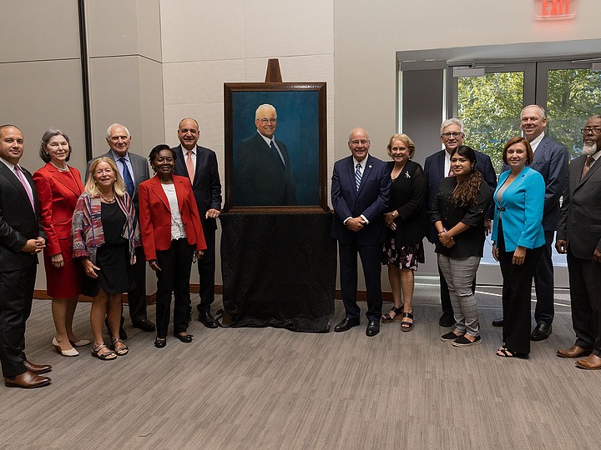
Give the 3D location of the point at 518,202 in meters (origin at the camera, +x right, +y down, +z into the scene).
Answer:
(1.50, -0.16, 3.82)

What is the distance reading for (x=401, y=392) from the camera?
3.49 m

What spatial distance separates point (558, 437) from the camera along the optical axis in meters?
2.90

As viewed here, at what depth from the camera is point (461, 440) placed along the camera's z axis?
114 inches

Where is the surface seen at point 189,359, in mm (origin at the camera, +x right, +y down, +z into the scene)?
(-828, 1002, 4142)

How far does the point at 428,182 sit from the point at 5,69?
4.46 m

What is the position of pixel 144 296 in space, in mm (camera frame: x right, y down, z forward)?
(-1394, 639, 4990)

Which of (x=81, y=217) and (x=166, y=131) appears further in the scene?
(x=166, y=131)

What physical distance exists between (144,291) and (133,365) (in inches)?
41.3

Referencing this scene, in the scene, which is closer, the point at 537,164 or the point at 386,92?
the point at 537,164

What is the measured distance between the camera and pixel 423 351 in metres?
4.24

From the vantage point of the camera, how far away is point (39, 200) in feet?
13.0

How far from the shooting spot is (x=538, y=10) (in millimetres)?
5059

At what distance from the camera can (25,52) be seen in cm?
571

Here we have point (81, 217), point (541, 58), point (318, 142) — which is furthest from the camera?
point (541, 58)

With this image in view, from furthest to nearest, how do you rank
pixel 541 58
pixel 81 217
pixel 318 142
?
1. pixel 541 58
2. pixel 318 142
3. pixel 81 217

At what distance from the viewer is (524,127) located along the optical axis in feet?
14.7

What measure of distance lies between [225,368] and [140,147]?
8.73 ft

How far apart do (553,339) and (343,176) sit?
216 centimetres

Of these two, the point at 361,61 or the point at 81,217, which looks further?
the point at 361,61

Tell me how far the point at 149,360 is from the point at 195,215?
1175 millimetres

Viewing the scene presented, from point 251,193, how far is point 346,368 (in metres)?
1.75

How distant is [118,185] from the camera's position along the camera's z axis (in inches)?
162
